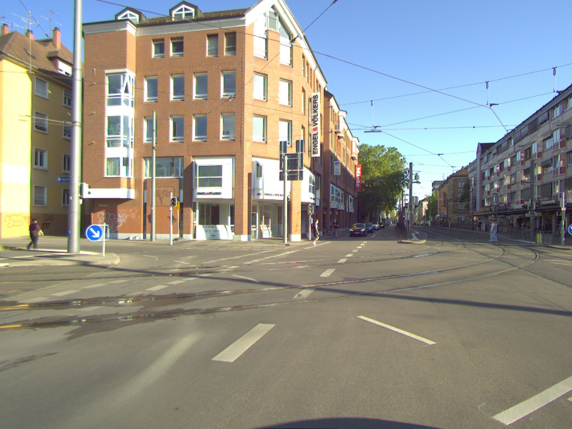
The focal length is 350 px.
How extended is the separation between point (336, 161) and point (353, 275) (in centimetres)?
3808

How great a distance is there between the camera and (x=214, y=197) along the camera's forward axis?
2945 cm

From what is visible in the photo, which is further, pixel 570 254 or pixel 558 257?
pixel 570 254

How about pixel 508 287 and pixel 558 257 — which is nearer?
pixel 508 287

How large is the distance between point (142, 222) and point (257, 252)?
55.7 feet

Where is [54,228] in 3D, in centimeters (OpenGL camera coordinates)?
(-2288, -132, -3570)

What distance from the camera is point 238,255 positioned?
598 inches

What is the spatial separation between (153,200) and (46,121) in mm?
15477

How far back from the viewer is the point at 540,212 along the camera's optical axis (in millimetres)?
47128

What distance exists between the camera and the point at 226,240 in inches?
1029

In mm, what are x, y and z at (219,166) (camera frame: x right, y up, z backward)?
(-5127, 3604, -27567)

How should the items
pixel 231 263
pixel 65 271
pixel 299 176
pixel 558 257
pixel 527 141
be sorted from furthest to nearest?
pixel 527 141 > pixel 299 176 > pixel 558 257 > pixel 231 263 > pixel 65 271

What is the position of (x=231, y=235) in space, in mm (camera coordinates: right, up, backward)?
(-4204, -1578, -27341)

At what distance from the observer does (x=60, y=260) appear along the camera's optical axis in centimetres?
1182

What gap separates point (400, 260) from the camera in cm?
1322

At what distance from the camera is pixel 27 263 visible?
38.1ft

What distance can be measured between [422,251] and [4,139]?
34.6 m

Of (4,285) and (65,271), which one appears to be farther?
(65,271)

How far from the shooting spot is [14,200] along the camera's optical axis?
3181 centimetres

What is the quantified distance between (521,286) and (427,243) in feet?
49.5

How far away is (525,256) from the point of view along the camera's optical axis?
15.1 m

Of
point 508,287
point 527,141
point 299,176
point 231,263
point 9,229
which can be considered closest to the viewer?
point 508,287

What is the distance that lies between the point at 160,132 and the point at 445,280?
2603cm
